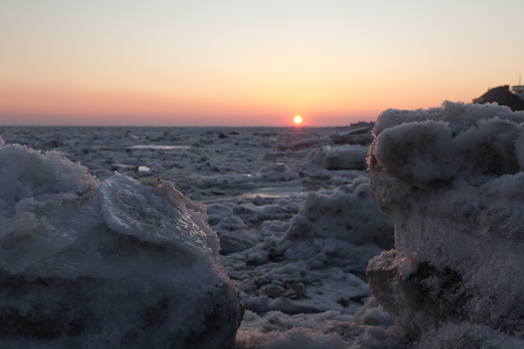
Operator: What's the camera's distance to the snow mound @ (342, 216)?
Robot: about 3.7 m
